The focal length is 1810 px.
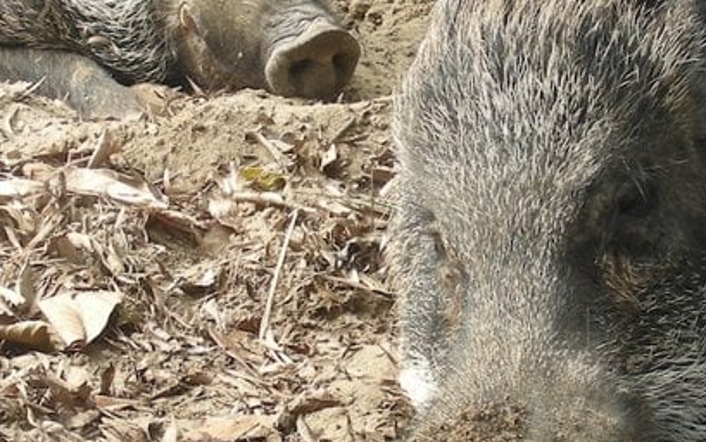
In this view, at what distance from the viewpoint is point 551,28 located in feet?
14.0

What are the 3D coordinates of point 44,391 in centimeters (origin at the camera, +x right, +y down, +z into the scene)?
(-73, 40, 433)

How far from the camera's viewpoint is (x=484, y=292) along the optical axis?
405 centimetres

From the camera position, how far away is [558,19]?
14.0 feet

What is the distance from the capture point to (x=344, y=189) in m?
5.65

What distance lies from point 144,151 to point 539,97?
1883 mm

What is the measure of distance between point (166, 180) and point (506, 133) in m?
1.68

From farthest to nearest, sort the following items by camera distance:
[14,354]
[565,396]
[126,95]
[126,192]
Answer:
1. [126,95]
2. [126,192]
3. [14,354]
4. [565,396]

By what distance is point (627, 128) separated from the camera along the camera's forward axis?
4.17 meters

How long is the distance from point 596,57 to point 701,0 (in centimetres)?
36

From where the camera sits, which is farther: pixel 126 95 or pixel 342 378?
pixel 126 95

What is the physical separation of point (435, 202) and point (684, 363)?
70 cm

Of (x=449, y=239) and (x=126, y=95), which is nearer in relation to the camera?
(x=449, y=239)

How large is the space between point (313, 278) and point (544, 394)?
4.68ft

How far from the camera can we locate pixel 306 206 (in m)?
5.43

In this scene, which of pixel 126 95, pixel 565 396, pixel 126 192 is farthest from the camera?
pixel 126 95

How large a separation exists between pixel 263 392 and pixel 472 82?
3.11 ft

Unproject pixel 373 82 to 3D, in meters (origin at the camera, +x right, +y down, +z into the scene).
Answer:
(0.08, -0.52, 6.80)

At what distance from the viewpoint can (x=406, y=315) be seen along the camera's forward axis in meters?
4.48

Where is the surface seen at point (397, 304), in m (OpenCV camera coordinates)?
(0.11, 0.21, 4.60)

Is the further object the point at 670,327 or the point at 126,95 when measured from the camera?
the point at 126,95

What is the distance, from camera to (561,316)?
398 centimetres

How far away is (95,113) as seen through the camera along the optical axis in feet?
21.7
